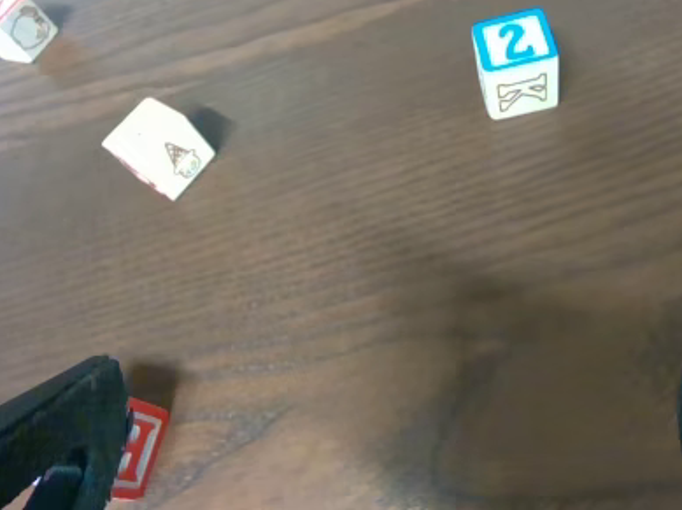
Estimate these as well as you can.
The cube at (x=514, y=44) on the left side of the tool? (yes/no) no
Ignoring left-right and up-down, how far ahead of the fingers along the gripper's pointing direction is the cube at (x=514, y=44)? It's 156 millimeters.
